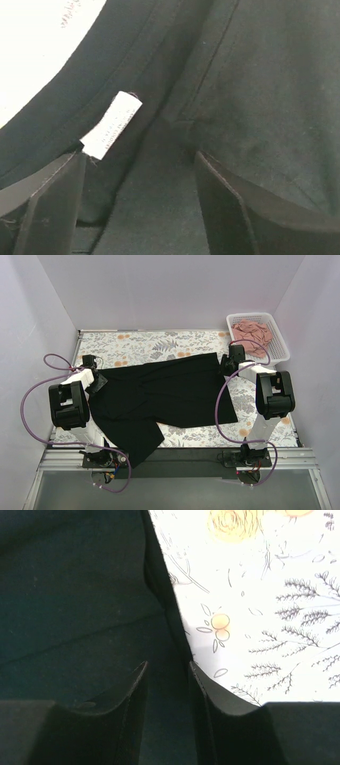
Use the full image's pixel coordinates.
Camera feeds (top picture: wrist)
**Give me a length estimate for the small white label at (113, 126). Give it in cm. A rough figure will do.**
4

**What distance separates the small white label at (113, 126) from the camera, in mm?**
138

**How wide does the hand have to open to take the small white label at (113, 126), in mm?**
11

